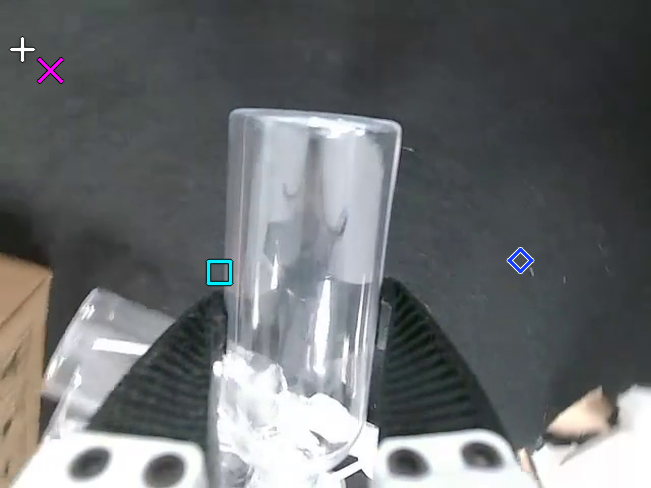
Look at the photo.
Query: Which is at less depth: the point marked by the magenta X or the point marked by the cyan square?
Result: the point marked by the magenta X
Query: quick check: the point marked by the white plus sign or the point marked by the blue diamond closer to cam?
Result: the point marked by the white plus sign
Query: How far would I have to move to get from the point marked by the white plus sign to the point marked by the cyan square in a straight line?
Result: 103 millimeters
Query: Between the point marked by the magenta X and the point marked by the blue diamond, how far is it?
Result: 187 millimeters
